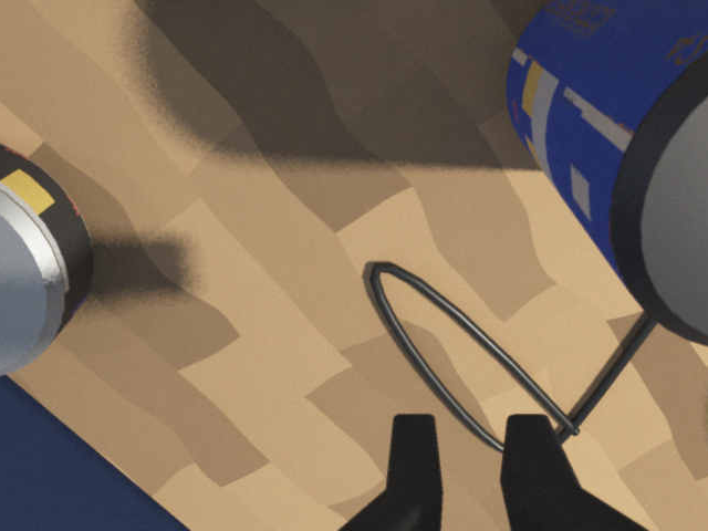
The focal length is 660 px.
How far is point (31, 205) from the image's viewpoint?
22.3 centimetres

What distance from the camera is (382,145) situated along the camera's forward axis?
0.236 meters

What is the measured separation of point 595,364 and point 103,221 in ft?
0.671

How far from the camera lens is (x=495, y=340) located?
270 mm

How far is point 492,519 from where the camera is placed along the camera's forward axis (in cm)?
31.3

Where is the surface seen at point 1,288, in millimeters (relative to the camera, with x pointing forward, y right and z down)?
(227, -118, 8)

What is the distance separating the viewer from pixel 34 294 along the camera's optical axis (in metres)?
0.228

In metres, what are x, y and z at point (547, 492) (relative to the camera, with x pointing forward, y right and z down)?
(0.131, 0.039, 0.046)

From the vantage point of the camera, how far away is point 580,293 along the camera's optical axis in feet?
0.849

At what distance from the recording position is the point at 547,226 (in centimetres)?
24.7

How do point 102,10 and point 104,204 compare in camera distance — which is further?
point 104,204

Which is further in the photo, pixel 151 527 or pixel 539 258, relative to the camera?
pixel 151 527

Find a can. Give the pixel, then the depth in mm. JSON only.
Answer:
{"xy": [700, 156], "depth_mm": 110}

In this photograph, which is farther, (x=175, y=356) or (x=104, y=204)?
(x=175, y=356)

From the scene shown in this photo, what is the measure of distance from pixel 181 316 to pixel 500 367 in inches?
5.22

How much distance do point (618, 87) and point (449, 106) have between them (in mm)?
106

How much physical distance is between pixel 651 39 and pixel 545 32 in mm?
65

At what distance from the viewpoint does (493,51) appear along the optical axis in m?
0.220
